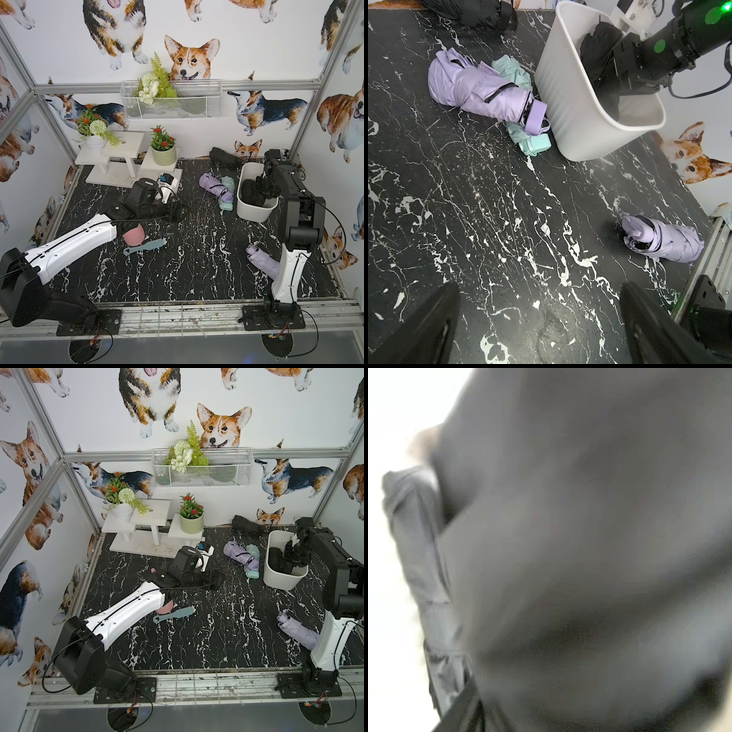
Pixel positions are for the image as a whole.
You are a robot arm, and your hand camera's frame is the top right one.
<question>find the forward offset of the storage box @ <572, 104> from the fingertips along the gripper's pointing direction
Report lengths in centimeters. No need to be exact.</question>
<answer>Looks like 28 centimeters.</answer>
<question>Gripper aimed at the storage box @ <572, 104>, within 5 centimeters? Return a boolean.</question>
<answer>false</answer>
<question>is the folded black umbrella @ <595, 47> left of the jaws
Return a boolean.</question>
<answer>false</answer>
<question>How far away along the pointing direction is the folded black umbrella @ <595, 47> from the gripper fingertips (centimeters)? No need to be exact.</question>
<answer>That'd be 33 centimeters.</answer>
